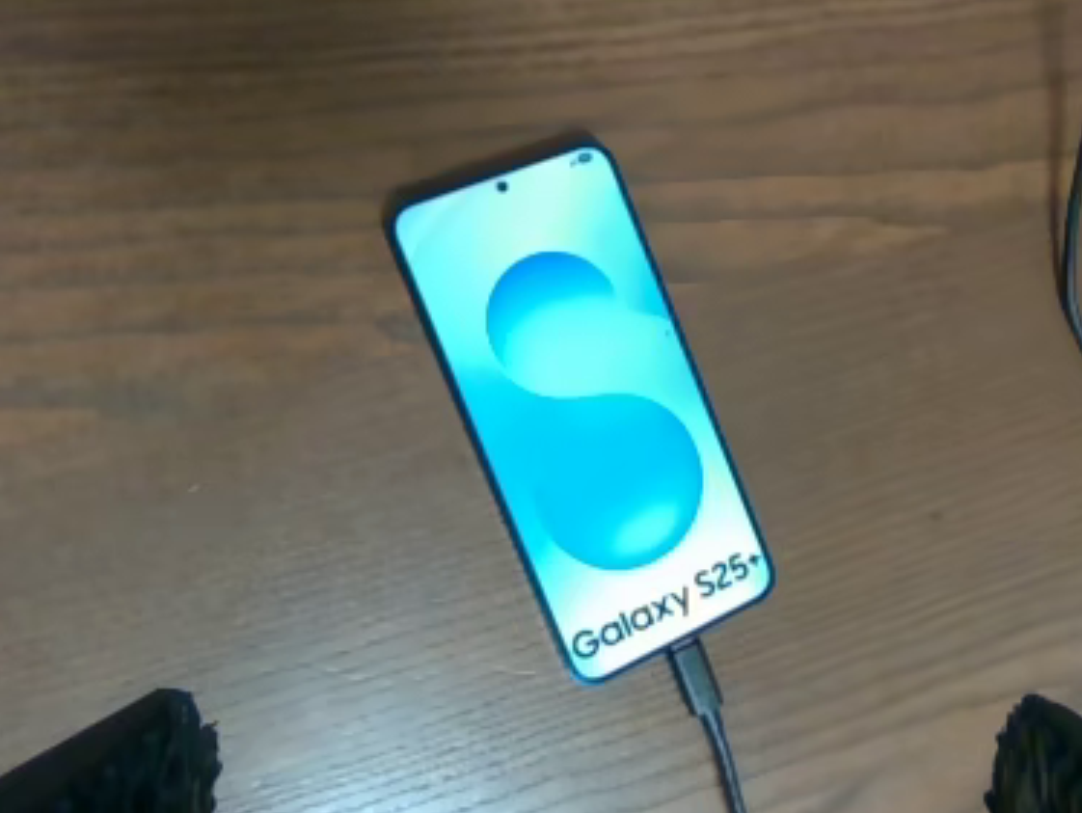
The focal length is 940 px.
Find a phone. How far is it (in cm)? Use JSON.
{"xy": [519, 235], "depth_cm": 28.7}
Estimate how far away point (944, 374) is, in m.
0.345
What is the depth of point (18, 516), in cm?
24.8
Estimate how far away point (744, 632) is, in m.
0.314
